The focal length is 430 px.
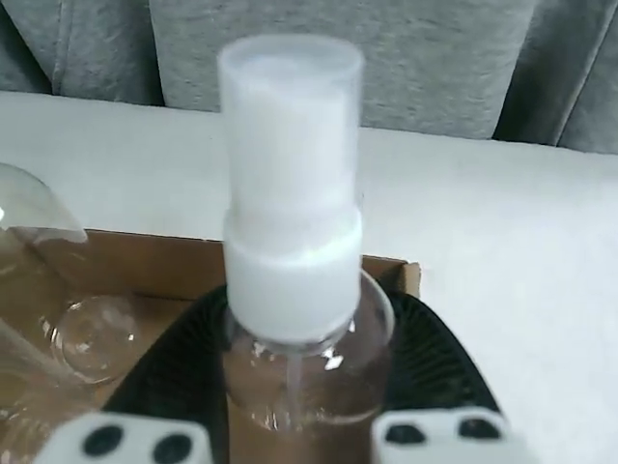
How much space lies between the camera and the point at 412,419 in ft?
0.259

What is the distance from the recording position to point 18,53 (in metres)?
0.262

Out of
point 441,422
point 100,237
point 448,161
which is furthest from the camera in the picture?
point 448,161

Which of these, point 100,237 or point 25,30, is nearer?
point 100,237

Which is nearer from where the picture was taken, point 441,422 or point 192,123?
point 441,422

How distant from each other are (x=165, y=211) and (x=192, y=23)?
9.2 centimetres

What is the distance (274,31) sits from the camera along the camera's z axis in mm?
198

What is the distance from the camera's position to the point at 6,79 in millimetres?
272

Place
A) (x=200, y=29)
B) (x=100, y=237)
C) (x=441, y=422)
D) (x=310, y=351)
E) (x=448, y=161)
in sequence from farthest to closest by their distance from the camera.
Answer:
(x=448, y=161)
(x=200, y=29)
(x=100, y=237)
(x=310, y=351)
(x=441, y=422)

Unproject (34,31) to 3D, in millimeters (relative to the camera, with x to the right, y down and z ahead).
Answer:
(-157, -111, 239)

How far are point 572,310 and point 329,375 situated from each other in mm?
159

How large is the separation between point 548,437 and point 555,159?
6.34 inches

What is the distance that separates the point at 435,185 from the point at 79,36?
21.3 centimetres

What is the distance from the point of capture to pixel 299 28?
7.64 inches

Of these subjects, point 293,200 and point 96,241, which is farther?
point 96,241

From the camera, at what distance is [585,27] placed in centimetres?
20.3

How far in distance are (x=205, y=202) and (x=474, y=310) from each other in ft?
0.484

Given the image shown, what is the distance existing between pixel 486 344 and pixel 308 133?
159mm

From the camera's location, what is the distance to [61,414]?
169 millimetres

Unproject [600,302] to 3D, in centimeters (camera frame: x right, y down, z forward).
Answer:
(13.7, 3.4, 21.3)

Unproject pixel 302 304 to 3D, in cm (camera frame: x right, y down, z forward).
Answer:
(-0.3, 1.5, 9.2)

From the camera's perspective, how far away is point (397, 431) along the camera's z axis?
0.076 meters

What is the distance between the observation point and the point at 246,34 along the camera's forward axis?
0.201 metres
